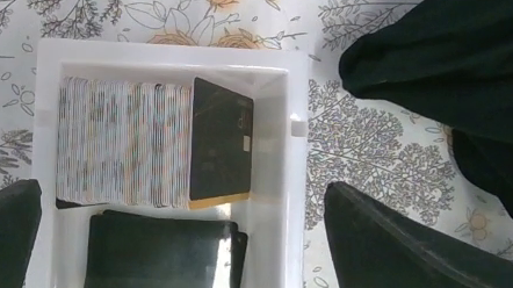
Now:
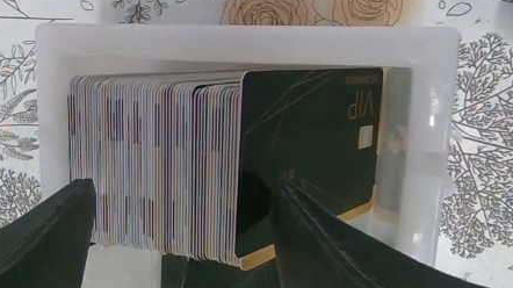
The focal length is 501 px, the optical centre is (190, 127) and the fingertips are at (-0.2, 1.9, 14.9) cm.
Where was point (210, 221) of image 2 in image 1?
[167, 177]
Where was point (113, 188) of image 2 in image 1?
[93, 156]
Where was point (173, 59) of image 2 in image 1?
[135, 69]
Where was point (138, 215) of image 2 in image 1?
[112, 175]
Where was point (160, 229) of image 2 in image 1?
[129, 185]
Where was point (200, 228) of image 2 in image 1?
[159, 182]
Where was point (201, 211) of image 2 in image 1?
[160, 170]
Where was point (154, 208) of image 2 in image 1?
[124, 169]
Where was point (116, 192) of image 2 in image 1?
[96, 158]
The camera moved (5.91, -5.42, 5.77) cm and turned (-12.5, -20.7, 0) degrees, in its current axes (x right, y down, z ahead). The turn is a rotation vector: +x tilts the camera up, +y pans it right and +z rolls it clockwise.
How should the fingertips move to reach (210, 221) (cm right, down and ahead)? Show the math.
Match in image 1: (167, 177)
Lens distortion: small
With the camera's turn undone = (167, 177) rotated by (12.5, 20.7, 0) degrees = (354, 66)
Shift in y = 66 - 221 = -155 px
Pixels from centre = 66 - 127 = -61 px
Depth = (focal length × move down - pixels from centre × move ahead) / shift = (501 × (-5.42) - (-61) × 5.77) / (-155) = (-2715.42 - (-351.97)) / (-155) = -2363.45 / (-155) = 15.2 cm
Right of the camera = (x - centre x) × depth / focal length = (210 - 190) × 15.2 / 501 = 0.6 cm
Down from the camera = (y - centre y) × depth / focal length = (221 - 127) × 15.2 / 501 = 2.9 cm
Offset = (right, down, depth) - fingertips = (0.6, 2.9, 15.2) - (-0.2, 1.9, 14.9) = (0.8, 1.0, 0.3) cm
Between the fingers? yes
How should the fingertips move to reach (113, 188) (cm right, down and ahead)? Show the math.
Match in image 1: (93, 156)
Lens distortion: small
With the camera's turn undone = (93, 156) rotated by (12.5, 20.7, 0) degrees = (277, 45)
Shift in x = 277 - 113 = 164 px
Pixels from centre = 277 - 190 = 87 px
Depth = (focal length × move right - pixels from centre × move ahead) / shift = (501 × 5.91 - 87 × 5.77) / 164 = (2960.91 - 501.99) / 164 = 2458.92 / 164 = 15.0 cm
Right of the camera = (x - centre x) × depth / focal length = (113 - 190) × 15.0 / 501 = -2.3 cm
Down from the camera = (y - centre y) × depth / focal length = (188 - 127) × 15.0 / 501 = 1.8 cm
Offset = (right, down, depth) - fingertips = (-2.3, 1.8, 15.0) - (-0.2, 1.9, 14.9) = (-2.1, -0.1, 0.1) cm
Between the fingers? maybe
